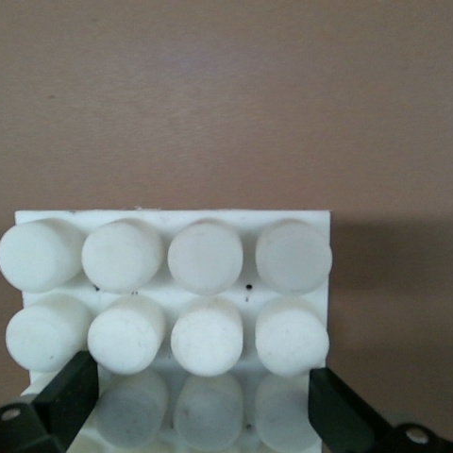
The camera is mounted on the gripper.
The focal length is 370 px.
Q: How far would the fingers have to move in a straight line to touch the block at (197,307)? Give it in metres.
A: 0.047
